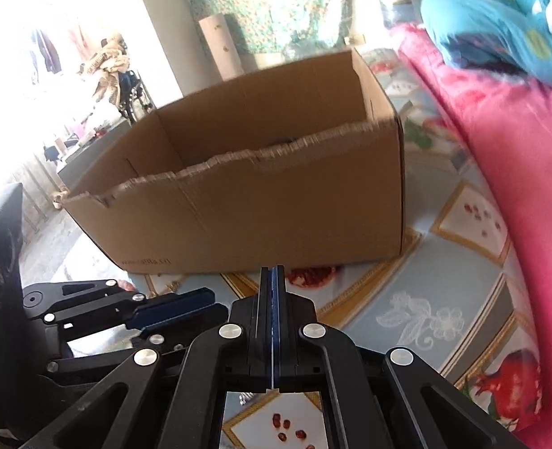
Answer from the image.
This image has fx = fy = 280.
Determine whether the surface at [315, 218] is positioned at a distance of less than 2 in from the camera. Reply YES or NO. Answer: NO.
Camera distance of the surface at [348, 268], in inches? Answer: About 7.0 in.
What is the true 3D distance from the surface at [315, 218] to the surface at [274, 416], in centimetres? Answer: About 11.4 cm.
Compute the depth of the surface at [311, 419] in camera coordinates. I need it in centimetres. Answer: About 11.8 cm.
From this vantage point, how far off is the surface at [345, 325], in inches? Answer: About 6.0 in.
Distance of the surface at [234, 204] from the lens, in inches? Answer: About 5.9 in.
